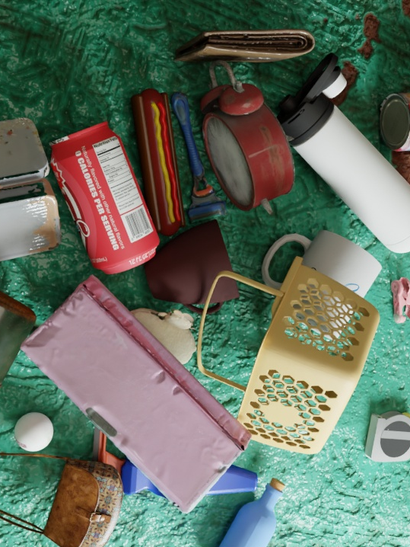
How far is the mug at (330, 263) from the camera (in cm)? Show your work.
Endpoints: (264, 255), (381, 266)
Real size ≈ 13.5 cm
Size in the image = √((381 - 264)² + (266 - 255)²) = 118 px
Focal length ≈ 700 px
Depth = focal length · real size / size in the image = 700 · 13.5 / 118 = 80.1 cm
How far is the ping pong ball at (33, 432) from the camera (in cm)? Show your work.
Endpoints: (33, 411), (33, 452)
Real size ≈ 4.2 cm
Size in the image = 452 - 411 = 41 px
Depth = focal length · real size / size in the image = 700 · 4.2 / 41 = 71.7 cm
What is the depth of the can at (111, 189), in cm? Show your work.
Endpoints: (77, 131), (131, 268)
Real size ≈ 15.0 cm
Size in the image = √((131 - 77)² + (268 - 131)²) = 147 px
Depth = focal length · real size / size in the image = 700 · 15.0 / 147 = 71.4 cm
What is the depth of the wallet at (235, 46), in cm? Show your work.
Endpoints: (179, 47), (314, 45)
Real size ≈ 14.0 cm
Size in the image = √((314 - 179)² + (47 - 45)²) = 135 px
Depth = focal length · real size / size in the image = 700 · 14.0 / 135 = 72.6 cm
